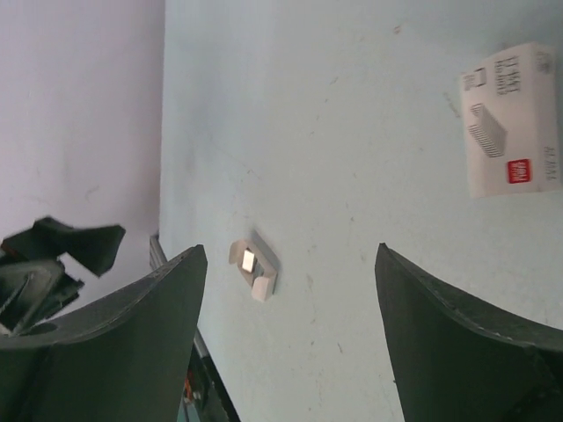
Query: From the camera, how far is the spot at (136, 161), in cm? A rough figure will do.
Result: Around 78 centimetres.
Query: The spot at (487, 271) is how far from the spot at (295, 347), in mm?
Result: 205 millimetres or so.
